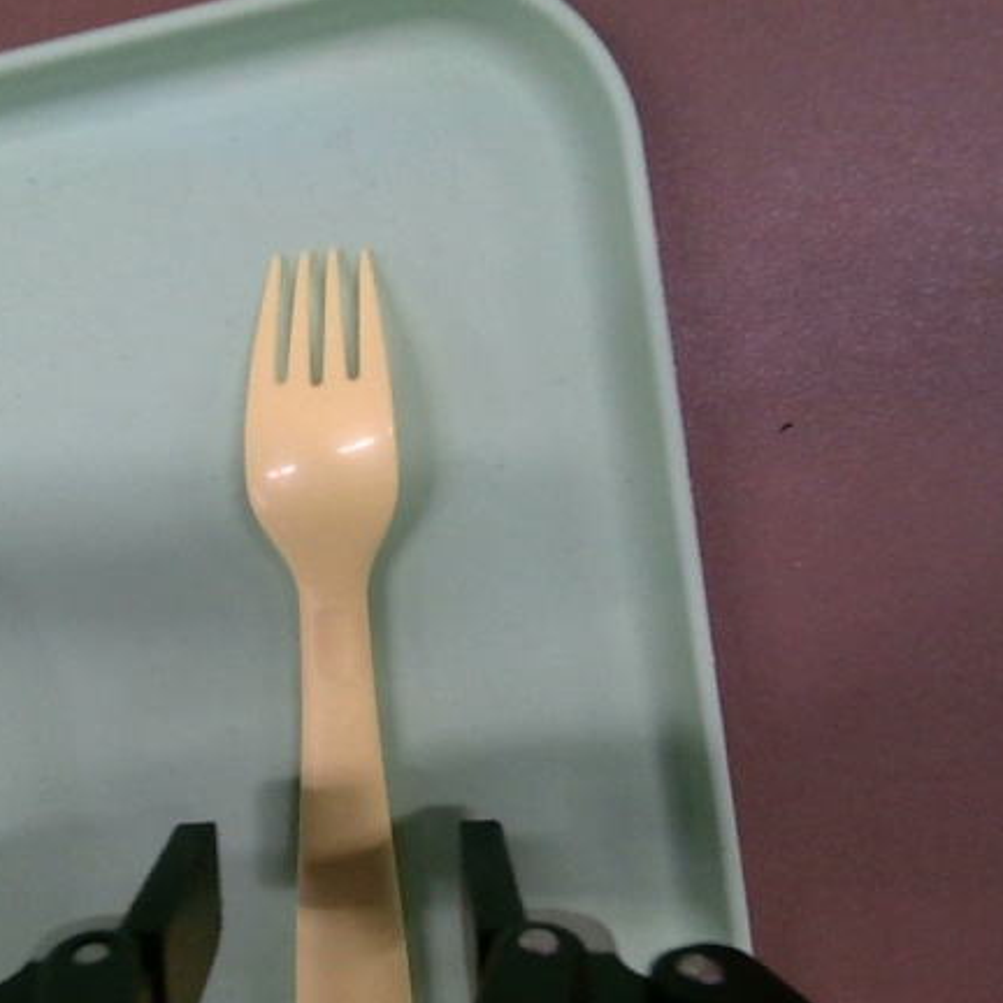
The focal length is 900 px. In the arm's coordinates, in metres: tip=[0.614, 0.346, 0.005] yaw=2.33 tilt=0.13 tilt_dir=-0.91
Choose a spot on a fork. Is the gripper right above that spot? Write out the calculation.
Fork: pixel (326, 565)
Where the gripper would land: (338, 869)
Error right in the image ≈ 0.001 m
Error up in the image ≈ 0.057 m
Image right, in the arm's axes = (cos(yaw), sin(yaw)) = (cos(2.33), sin(2.33)) = (-0.688, 0.725)
Image up, in the arm's axes = (-sin(yaw), cos(yaw)) = (-0.725, -0.688)
Move = error right · image right + error up · image up = 0.001 · (-0.688, 0.725) + 0.057 · (-0.725, -0.688) = (-0.042, -0.038) m
Goal = tip + move = (0.614, 0.346) + (-0.042, -0.038) = (0.572, 0.308) m
Length of the move = √((-0.042)² + (-0.038)²) = 0.057 m
Lined up (within 0.02 m)? 0.057 ≥ 0.02, so no
